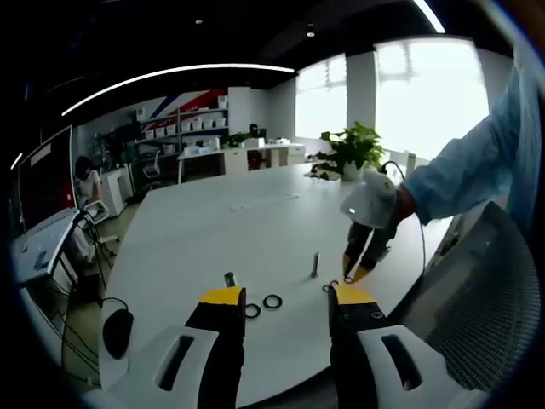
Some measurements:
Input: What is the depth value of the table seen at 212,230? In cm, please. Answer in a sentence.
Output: The z-distance from the camera to the table seen at 212,230 is 53 centimetres.
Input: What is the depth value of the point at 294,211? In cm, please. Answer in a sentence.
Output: The z-distance from the camera to the point at 294,211 is 65 centimetres.
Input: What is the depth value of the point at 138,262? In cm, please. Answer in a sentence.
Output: The z-distance from the camera to the point at 138,262 is 36 centimetres.
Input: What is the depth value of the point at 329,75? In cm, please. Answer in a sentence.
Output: The z-distance from the camera to the point at 329,75 is 305 centimetres.
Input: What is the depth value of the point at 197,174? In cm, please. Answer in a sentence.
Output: The z-distance from the camera to the point at 197,174 is 423 centimetres.
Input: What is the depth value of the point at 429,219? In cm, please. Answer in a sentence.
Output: The z-distance from the camera to the point at 429,219 is 23 centimetres.
